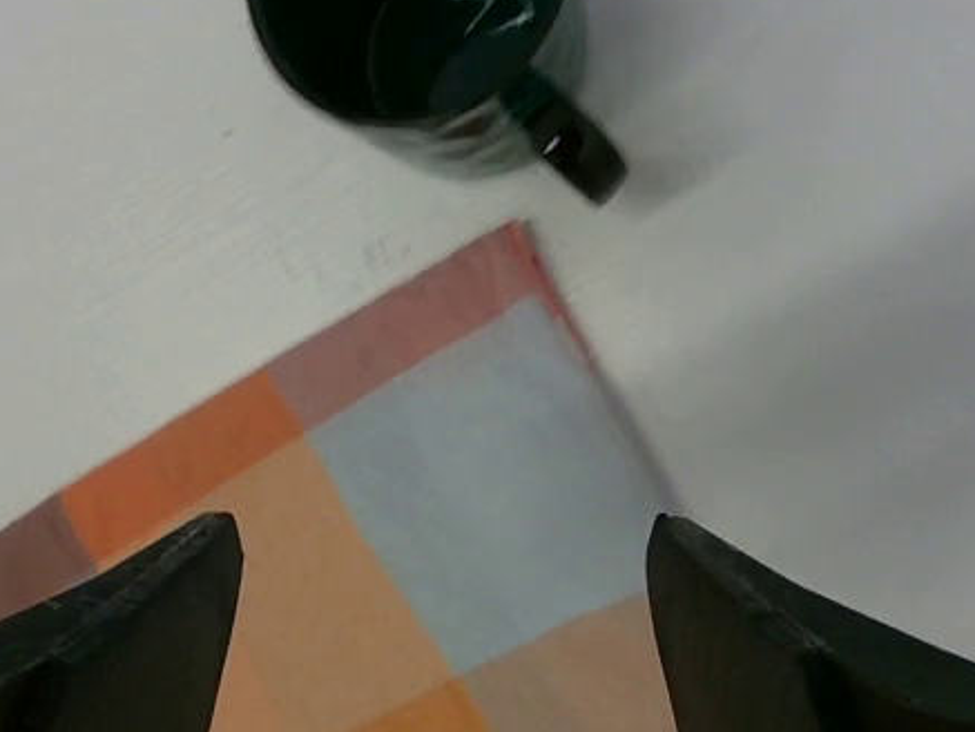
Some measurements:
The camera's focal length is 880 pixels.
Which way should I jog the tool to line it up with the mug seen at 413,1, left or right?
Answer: left
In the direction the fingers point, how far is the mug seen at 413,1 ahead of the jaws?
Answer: 0.224 metres
